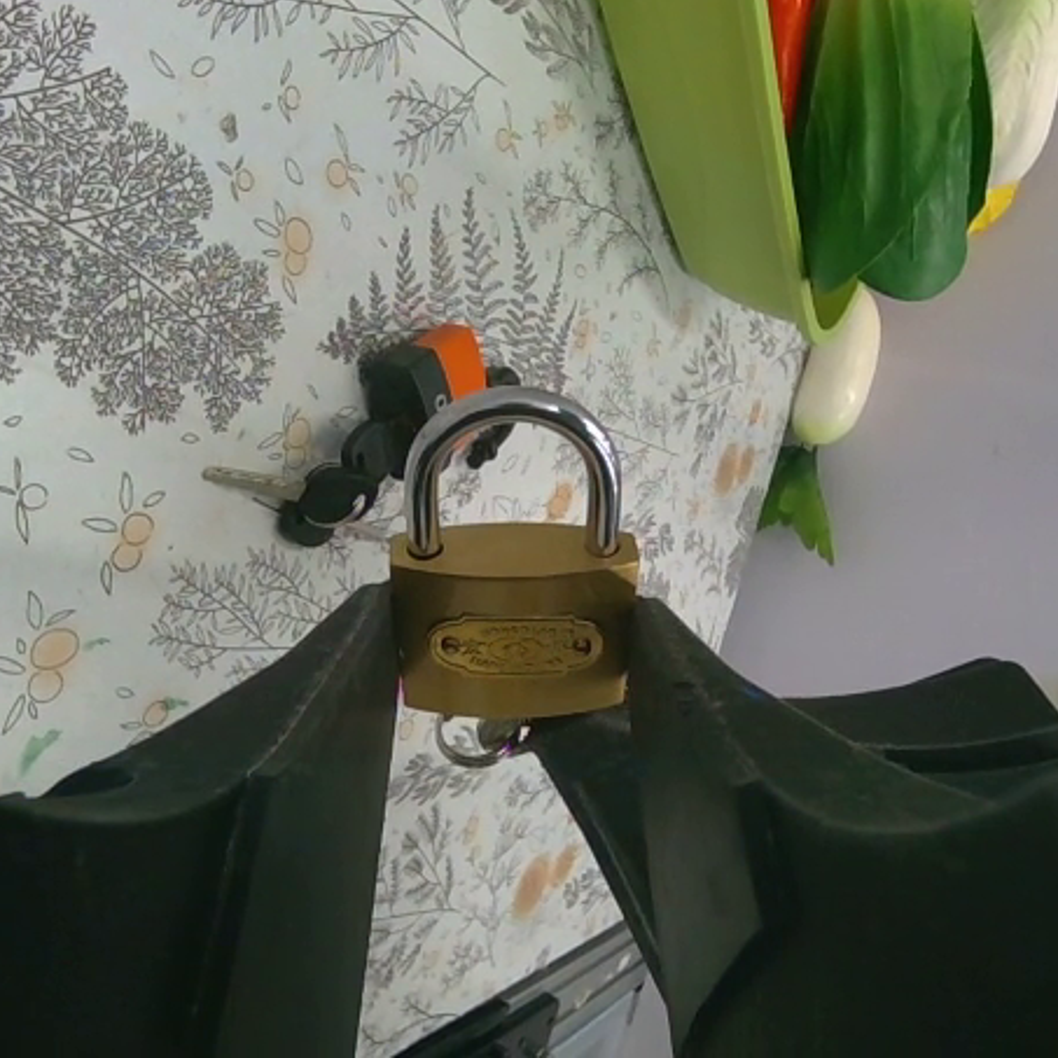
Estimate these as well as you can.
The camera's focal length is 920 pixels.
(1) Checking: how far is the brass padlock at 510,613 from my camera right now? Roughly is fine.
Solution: ~14cm.
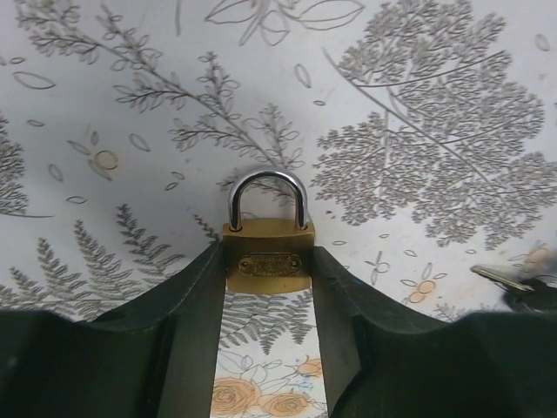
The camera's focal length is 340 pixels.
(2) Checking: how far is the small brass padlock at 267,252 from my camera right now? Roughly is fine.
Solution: ~14cm.
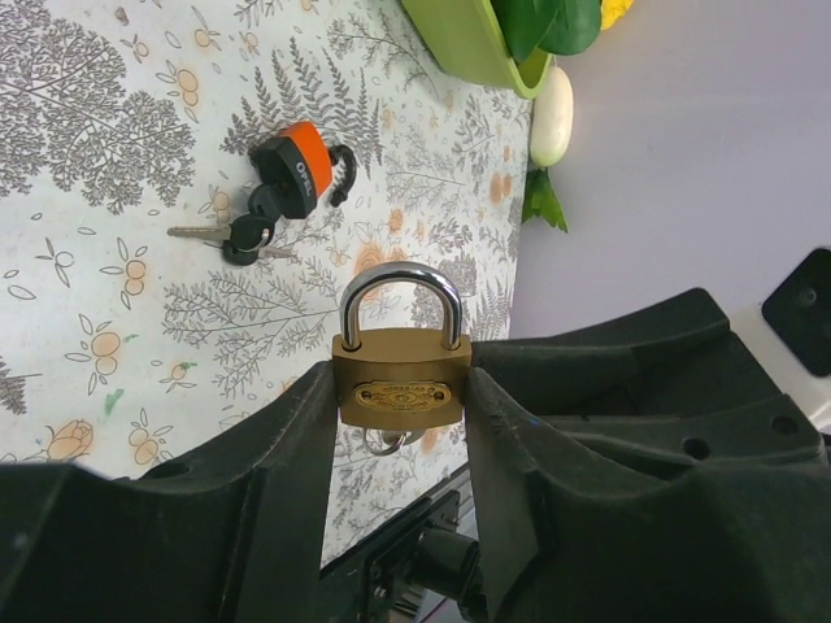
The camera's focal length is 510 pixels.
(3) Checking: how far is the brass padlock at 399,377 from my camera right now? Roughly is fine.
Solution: ~13cm.
